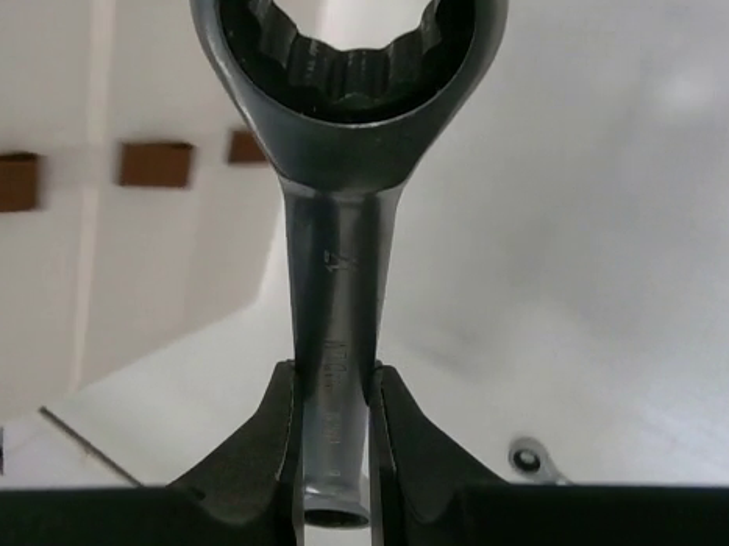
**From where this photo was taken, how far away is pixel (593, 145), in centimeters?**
30.4 cm.

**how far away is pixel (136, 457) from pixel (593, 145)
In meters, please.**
0.470 m.

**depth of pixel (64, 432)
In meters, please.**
0.594 m.

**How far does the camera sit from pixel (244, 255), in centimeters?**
39.4 cm.

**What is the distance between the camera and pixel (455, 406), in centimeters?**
37.9 cm.

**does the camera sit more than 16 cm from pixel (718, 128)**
Yes.

